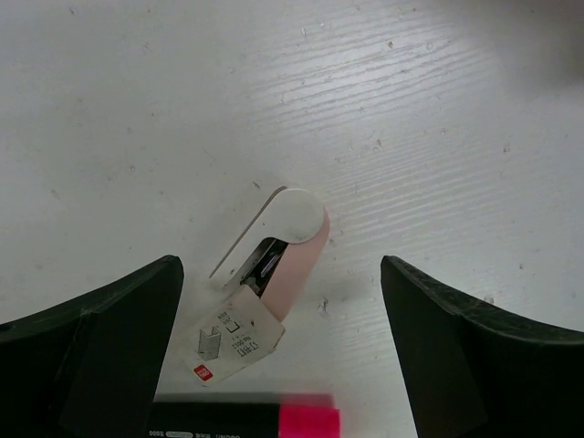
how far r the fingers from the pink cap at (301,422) 92 millimetres
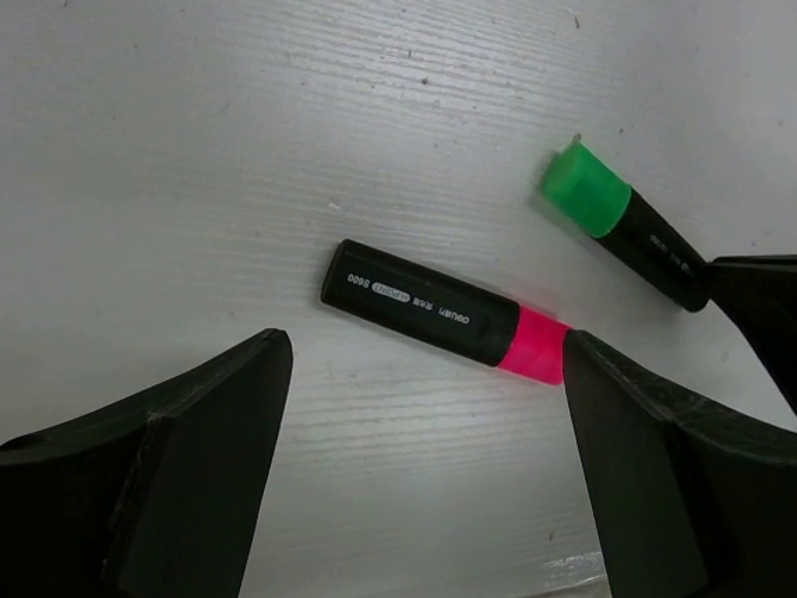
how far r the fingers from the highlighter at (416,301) 47 millimetres
